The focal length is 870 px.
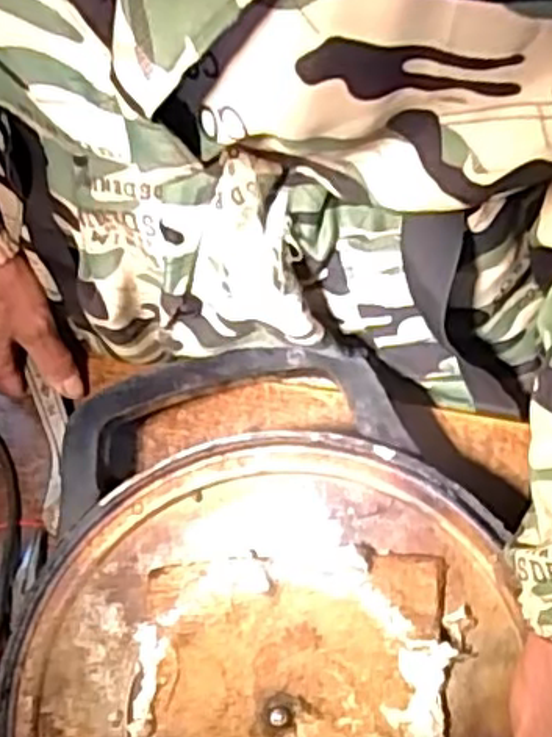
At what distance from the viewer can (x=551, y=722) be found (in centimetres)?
39.2

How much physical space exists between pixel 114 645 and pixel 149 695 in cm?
3.8

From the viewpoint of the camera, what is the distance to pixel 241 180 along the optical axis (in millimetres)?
434

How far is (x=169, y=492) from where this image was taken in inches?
19.44

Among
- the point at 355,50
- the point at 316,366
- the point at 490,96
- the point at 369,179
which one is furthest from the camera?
the point at 316,366

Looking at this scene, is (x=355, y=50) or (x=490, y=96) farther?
(x=490, y=96)

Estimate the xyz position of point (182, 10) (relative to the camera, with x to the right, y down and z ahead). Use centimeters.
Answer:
(-2.4, -9.1, 24.7)

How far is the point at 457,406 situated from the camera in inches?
22.94

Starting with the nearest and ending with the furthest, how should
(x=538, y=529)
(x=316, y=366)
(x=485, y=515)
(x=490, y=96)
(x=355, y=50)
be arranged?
1. (x=355, y=50)
2. (x=490, y=96)
3. (x=538, y=529)
4. (x=485, y=515)
5. (x=316, y=366)

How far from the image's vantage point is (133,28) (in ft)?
0.841

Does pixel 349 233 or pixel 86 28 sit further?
pixel 349 233

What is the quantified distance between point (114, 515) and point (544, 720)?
255mm

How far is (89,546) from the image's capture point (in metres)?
0.486

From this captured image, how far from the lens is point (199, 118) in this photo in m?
0.290

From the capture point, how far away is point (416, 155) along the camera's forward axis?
0.320 metres

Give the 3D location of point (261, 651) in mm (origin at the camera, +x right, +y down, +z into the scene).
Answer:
(-8, 151, 451)

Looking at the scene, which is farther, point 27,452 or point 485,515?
point 27,452

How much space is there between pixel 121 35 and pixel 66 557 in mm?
308

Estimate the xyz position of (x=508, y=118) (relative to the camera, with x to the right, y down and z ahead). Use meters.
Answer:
(0.074, -0.078, 0.291)

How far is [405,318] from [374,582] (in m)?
0.146

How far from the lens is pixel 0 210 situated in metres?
0.539

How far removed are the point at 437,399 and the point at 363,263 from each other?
17.0 centimetres

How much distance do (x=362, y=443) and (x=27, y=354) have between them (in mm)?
244
